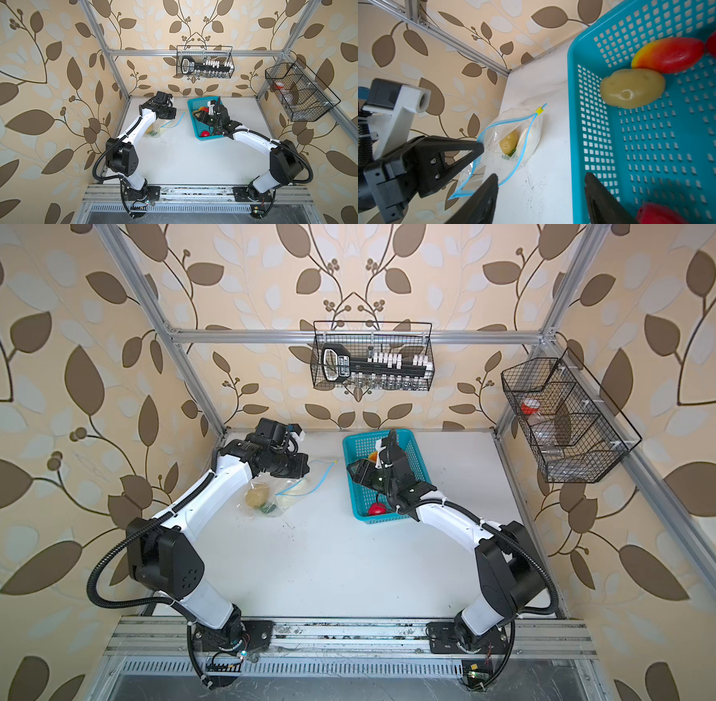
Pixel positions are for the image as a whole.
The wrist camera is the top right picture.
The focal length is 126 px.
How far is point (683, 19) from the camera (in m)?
0.188
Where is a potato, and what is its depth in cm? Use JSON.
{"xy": [633, 91], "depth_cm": 20.1}
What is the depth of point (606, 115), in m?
0.251
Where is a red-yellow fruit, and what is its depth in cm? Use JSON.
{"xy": [667, 55], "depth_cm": 18.6}
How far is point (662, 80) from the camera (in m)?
0.192
